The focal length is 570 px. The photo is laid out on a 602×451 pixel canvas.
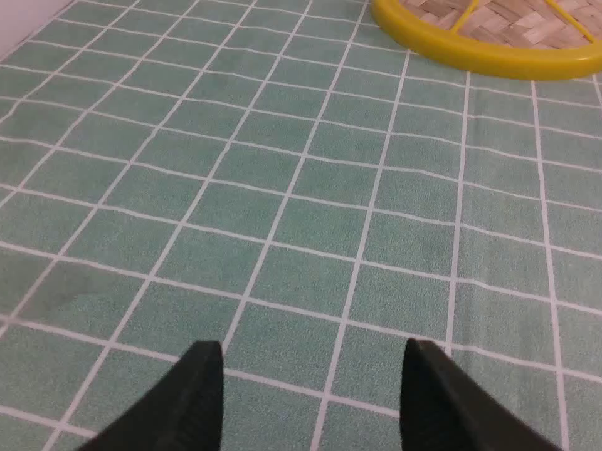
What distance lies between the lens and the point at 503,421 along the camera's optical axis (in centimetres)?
8.5

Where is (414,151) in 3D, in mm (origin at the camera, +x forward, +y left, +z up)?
(357, -71, 46)

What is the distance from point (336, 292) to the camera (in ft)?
0.875

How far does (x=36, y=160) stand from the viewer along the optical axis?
1.068 feet

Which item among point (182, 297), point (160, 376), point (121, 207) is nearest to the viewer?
point (160, 376)

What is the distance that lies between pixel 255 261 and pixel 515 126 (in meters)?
0.217

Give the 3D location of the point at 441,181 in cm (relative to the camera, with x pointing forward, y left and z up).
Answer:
(33.6, -8.3, 2.6)

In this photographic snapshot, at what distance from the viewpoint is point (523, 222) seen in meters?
0.314

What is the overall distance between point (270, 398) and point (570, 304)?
0.151 meters

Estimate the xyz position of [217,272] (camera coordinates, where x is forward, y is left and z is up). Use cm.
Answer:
(27.1, 4.0, -2.3)

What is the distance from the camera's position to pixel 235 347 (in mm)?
240

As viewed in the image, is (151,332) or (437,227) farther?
(437,227)

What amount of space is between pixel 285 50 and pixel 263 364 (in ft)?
0.949

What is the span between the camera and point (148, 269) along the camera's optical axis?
0.270 metres

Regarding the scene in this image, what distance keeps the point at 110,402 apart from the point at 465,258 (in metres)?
0.180

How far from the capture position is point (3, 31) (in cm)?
43.4

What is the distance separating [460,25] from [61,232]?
33.9 centimetres

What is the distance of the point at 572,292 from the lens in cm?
27.7

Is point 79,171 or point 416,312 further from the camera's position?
point 79,171

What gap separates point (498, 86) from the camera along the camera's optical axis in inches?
16.83

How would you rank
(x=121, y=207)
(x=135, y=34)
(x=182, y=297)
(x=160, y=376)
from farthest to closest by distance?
(x=135, y=34), (x=121, y=207), (x=182, y=297), (x=160, y=376)

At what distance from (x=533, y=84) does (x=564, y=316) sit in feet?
0.753

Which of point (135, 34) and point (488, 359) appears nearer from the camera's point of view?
point (488, 359)
